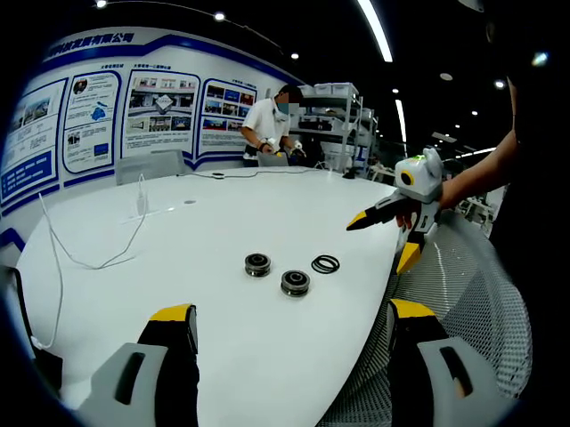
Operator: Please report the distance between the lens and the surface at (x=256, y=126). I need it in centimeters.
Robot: 155.4 centimeters
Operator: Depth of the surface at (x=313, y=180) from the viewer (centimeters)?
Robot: 120.1 centimeters
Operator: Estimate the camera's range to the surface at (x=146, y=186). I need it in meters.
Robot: 0.715 meters
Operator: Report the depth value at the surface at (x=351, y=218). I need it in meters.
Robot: 0.587 meters
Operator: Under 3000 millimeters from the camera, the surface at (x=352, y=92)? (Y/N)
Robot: Y
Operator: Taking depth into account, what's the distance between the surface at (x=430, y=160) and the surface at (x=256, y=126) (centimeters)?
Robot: 161.9 centimeters
